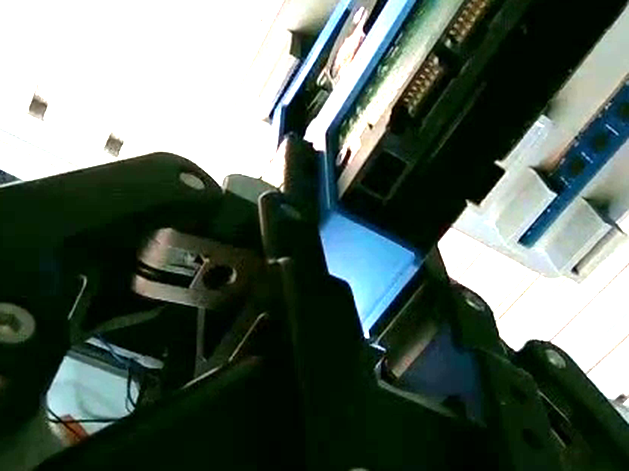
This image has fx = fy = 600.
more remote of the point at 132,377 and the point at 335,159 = The point at 132,377.
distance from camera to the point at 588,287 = 348mm.
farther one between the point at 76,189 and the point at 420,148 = The point at 420,148.
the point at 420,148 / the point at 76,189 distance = 62mm.
